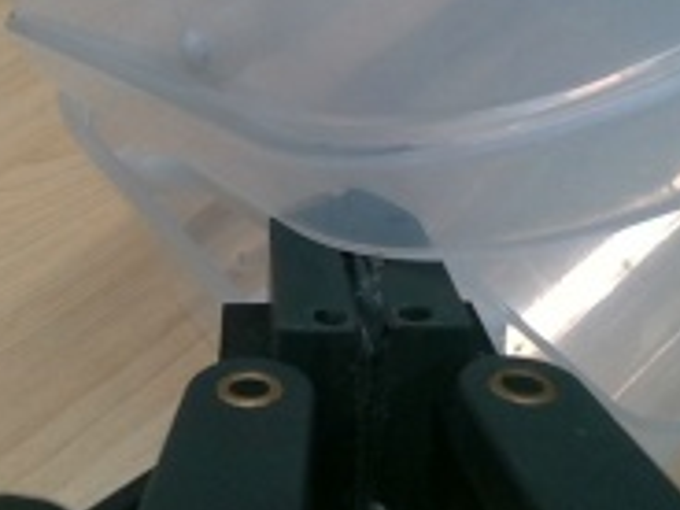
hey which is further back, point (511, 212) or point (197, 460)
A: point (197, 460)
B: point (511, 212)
B
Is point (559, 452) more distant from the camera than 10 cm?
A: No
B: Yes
A
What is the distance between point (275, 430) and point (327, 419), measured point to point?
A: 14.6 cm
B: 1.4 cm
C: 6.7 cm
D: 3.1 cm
B
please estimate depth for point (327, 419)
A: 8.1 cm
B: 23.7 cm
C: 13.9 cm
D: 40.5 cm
A
